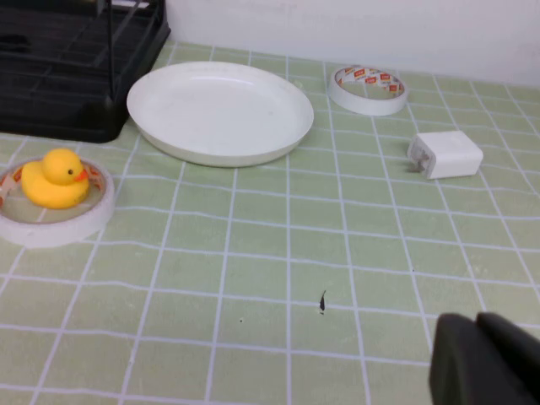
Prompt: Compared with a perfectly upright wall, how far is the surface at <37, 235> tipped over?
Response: 17 deg

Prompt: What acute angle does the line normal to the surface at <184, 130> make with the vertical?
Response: 0 deg

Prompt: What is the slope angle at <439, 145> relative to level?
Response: 1 deg

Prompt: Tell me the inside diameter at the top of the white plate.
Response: 18 centimeters

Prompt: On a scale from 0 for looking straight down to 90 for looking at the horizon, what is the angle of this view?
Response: 51 deg

